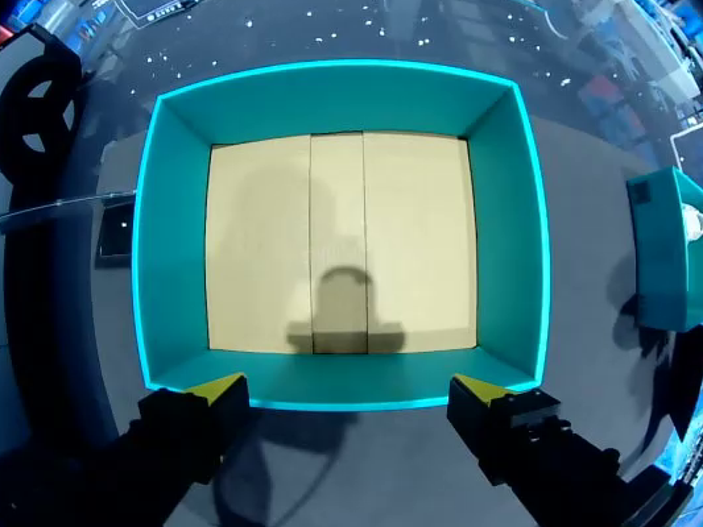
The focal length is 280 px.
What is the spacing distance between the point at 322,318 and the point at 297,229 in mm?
111

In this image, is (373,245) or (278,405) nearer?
(278,405)

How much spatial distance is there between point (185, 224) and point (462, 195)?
34.5cm

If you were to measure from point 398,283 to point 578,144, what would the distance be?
42.7cm

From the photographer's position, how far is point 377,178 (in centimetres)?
33.5

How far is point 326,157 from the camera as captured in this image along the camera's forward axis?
336 mm

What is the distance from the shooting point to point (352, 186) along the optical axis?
335 millimetres

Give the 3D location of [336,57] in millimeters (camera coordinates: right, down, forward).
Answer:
(-25, -318, 344)

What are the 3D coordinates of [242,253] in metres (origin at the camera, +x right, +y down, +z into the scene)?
(-0.138, -0.014, 0.334)

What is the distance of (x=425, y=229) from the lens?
335 millimetres

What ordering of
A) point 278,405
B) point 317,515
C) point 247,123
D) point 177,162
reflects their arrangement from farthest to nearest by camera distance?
1. point 317,515
2. point 247,123
3. point 177,162
4. point 278,405

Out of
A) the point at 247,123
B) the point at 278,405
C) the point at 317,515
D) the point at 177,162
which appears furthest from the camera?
the point at 317,515

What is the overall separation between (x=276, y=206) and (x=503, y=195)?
0.265 metres

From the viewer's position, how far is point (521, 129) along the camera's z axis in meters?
0.207

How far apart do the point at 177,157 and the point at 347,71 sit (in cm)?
20.5

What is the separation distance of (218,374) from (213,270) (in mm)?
146

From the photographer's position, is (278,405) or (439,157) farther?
(439,157)

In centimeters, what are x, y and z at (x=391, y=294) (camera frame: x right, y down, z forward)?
(4.7, 3.7, 33.2)

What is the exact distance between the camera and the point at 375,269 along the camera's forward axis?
1.093ft

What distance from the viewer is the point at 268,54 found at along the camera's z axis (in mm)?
343

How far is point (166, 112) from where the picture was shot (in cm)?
21.7

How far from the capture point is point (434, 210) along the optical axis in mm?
335

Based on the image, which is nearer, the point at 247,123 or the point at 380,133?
the point at 247,123
